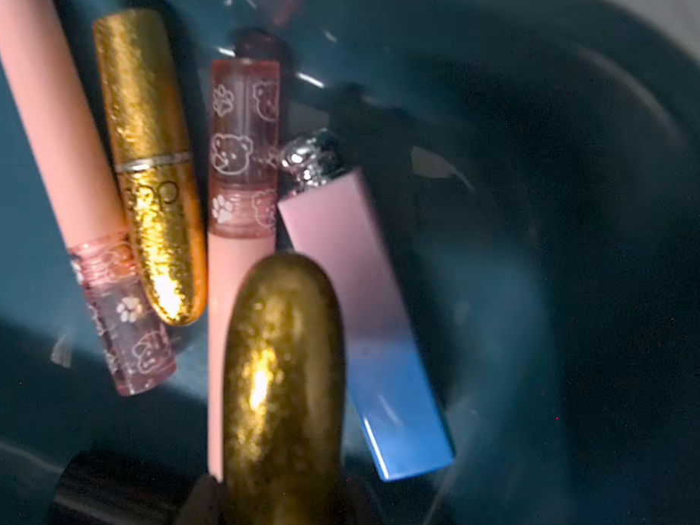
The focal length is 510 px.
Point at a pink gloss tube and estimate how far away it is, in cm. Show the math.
Location: (17, 4)
Edges: (48, 194), (111, 172)
Size in pixels = √((111 − 48)² + (194 − 172)²) = 67 px
Physical size ≈ 1.6 cm
Depth = focal length × physical size ÷ size in pixels = 510 × 1.6 ÷ 67 = 12.2 cm
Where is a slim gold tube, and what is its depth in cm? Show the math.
Location: (155, 181)
Edges: (117, 174), (191, 161)
Size in pixels = √((191 − 117)² + (174 − 161)²) = 75 px
Physical size ≈ 1.8 cm
Depth = focal length × physical size ÷ size in pixels = 510 × 1.8 ÷ 75 = 12.2 cm
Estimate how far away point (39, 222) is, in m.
0.148
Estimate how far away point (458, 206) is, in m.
0.130
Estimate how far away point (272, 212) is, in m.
0.123
